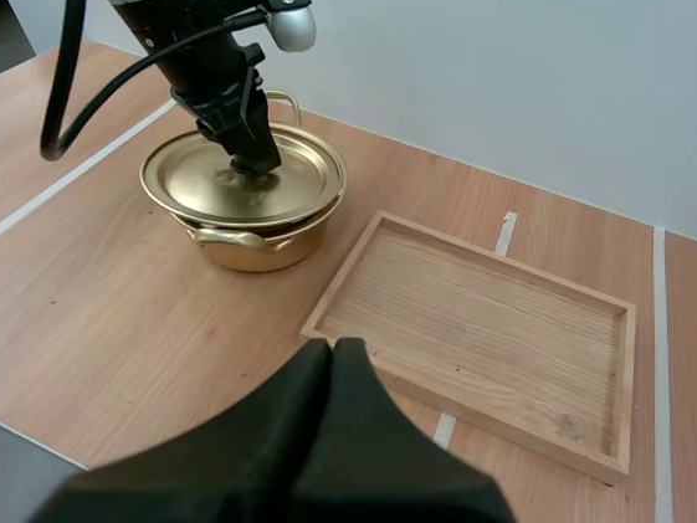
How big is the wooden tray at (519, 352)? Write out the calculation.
Physical size ~ 25.8 cm
Opposite edges: (338, 272), (630, 398)
Size in the image = sqrt((630 - 338)**2 + (398 - 272)**2) = 318 px
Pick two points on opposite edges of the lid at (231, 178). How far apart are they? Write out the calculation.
Physical size ~ 16.8 cm
Opposite edges: (145, 188), (344, 167)
Size in the image = sqrt((344 - 145)**2 + (188 - 167)**2) = 200 px
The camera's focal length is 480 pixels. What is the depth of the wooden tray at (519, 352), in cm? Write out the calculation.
Depth = focal length * physical size / size in the image = 480 * 25.8 / 318 = 38.9 cm
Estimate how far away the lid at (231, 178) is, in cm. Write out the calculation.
Depth = focal length * physical size / size in the image = 480 * 16.8 / 200 = 40.3 cm
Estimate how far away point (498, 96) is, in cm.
51.8
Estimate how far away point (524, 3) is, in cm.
44.4
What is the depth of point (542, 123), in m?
0.520
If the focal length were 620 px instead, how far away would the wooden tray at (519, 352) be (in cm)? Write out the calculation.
Depth = focal length * physical size / size in the image = 620 * 25.8 / 318 = 50.3 cm
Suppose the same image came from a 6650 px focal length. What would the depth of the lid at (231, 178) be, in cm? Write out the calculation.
Depth = focal length * physical size / size in the image = 6650 * 16.8 / 200 = 558.6 cm
